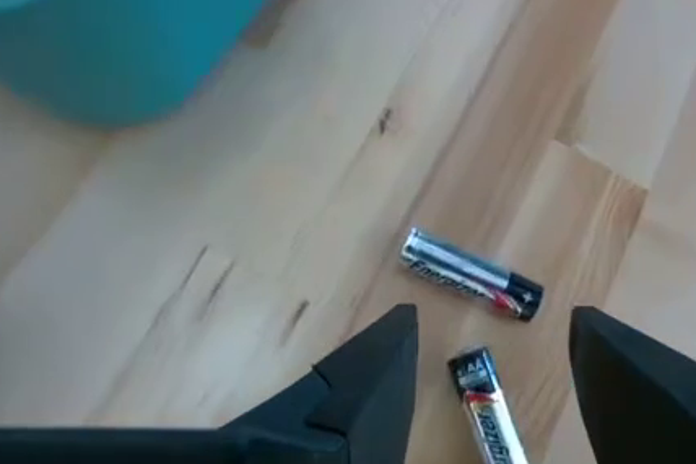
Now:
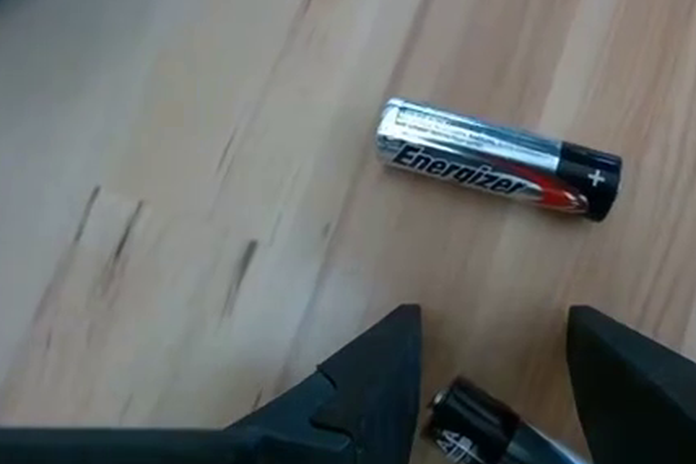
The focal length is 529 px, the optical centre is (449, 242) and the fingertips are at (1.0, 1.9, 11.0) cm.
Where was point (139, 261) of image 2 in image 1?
[227, 300]
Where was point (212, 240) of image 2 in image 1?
[278, 294]
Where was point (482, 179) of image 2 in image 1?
[459, 287]
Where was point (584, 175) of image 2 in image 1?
[521, 294]
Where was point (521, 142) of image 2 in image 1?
[486, 268]
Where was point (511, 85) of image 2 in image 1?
[482, 231]
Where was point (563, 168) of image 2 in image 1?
[509, 288]
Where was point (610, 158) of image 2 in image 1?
[537, 286]
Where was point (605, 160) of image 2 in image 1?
[534, 287]
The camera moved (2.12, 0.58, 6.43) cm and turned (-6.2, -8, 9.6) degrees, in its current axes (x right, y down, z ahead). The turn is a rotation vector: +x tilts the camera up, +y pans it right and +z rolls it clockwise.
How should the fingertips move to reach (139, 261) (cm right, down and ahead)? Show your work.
Same point in image 1: (227, 300)
Lens distortion: small
Without the rotation = (227, 300) rotated by (6.2, 8, -9.6) degrees = (318, 270)
Parallax in x = 318 - 139 = 179 px
Pixels from centre = 318 - 449 = -131 px
Depth = (focal length * move right - pixels from centre * move ahead) / parallax = (529 * 2.12 - (-131) * 6.43) / 179 = (1121.48 - (-842.33)) / 179 = 1963.81 / 179 = 11.0 cm
Right of the camera = (x - centre x) * depth / focal length = (139 - 449) * 11.0 / 529 = -6.4 cm
Down from the camera = (y - centre y) * depth / focal length = (261 - 242) * 11.0 / 529 = 0.4 cm
From the fingertips = (right, down, depth) - fingertips = (-6.4, 0.4, 11.0) - (1.0, 1.9, 11.0) = (-7.4, -1.5, 0.0) cm
Is that point where the fingertips would close? no
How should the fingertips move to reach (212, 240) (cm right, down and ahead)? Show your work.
Same point in image 1: (278, 294)
Lens distortion: small
Without the rotation = (278, 294) rotated by (6.2, 8, -9.6) degrees = (363, 257)
Parallax in x = 363 - 212 = 151 px
Pixels from centre = 363 - 449 = -86 px
Depth = (focal length * move right - pixels from centre * move ahead) / parallax = (529 * 2.12 - (-86) * 6.43) / 151 = (1121.48 - (-552.98)) / 151 = 1674.46 / 151 = 11.1 cm
Right of the camera = (x - centre x) * depth / focal length = (212 - 449) * 11.1 / 529 = -5.0 cm
Down from the camera = (y - centre y) * depth / focal length = (240 - 242) * 11.1 / 529 = 0.0 cm
From the fingertips = (right, down, depth) - fingertips = (-5.0, 0.0, 11.1) - (1.0, 1.9, 11.0) = (-6.0, -1.9, 0.1) cm
Is that point where the fingertips would close? no
